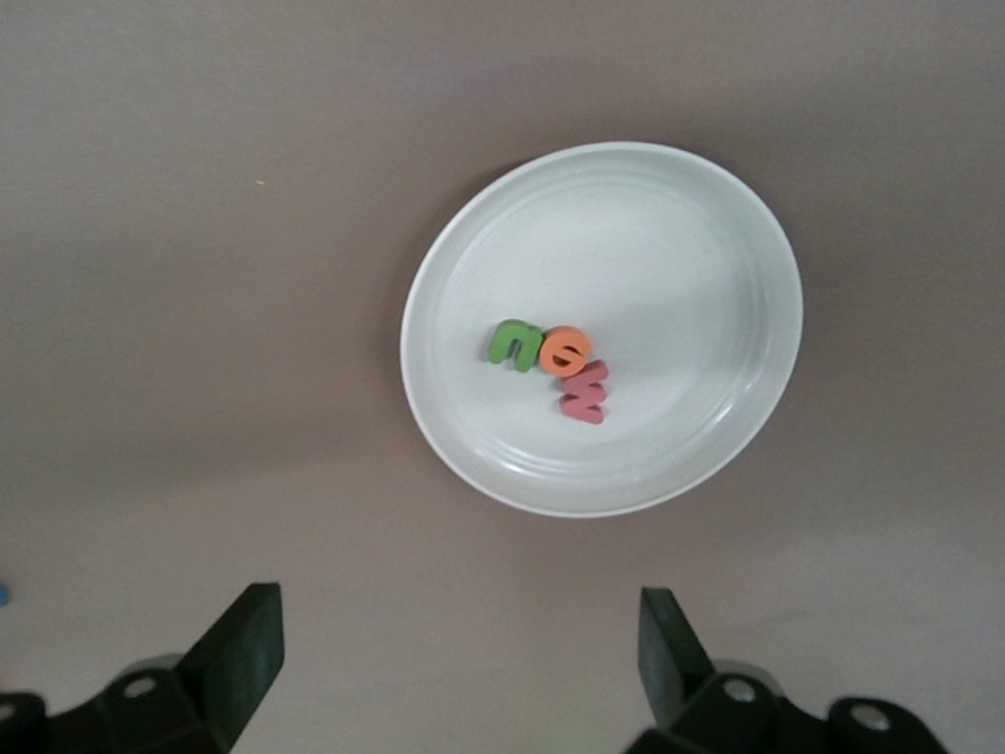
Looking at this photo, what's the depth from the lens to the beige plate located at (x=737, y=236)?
Around 0.286 m.
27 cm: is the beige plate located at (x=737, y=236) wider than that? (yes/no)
No.
